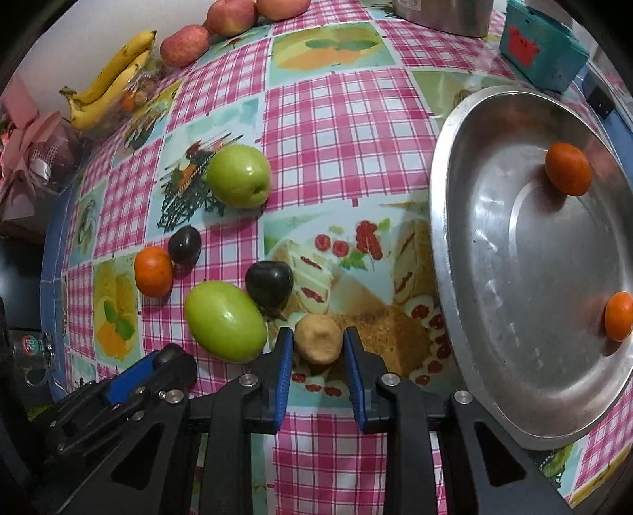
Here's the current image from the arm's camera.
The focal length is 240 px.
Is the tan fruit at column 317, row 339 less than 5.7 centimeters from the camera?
No
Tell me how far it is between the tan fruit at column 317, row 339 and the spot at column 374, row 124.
14.2 centimeters
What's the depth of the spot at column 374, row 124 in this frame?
14.1 centimeters
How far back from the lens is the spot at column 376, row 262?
13.1 centimeters
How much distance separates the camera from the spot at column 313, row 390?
13.0 centimeters
